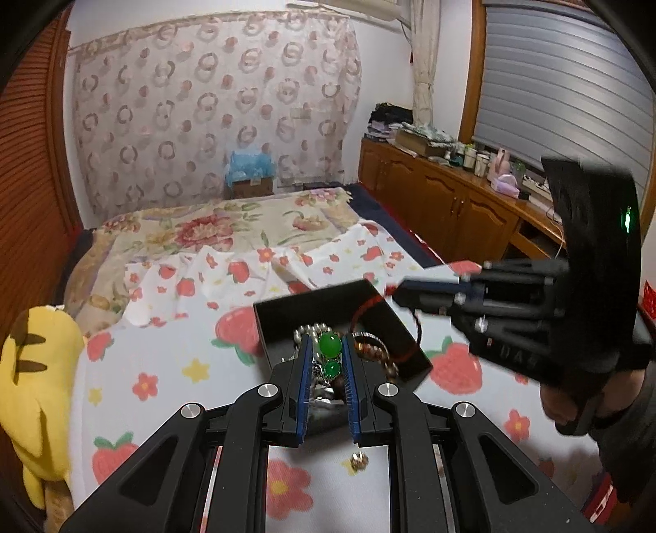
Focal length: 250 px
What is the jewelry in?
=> an open black box
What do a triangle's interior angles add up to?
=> The interior angles of a flat triangle add up to 180 degrees.
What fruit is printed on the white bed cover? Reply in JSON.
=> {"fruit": "strawberry"}
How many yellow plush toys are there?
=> one
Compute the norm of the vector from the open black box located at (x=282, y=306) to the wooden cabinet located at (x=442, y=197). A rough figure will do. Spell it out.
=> One thousand four hundred eighty-eight millimetres
